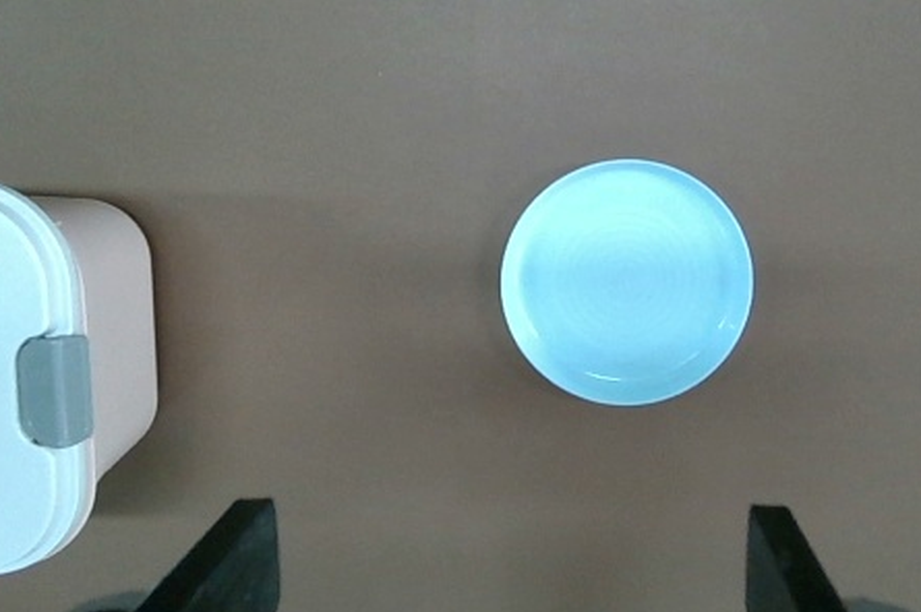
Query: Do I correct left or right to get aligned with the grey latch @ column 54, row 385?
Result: Left
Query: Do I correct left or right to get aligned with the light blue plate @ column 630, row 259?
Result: Right
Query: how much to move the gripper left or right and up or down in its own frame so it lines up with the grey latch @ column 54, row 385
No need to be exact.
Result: Left 28 cm; down 6 cm
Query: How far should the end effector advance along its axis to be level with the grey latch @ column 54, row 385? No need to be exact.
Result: 28 cm
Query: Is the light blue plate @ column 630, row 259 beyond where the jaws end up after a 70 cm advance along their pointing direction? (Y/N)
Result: N
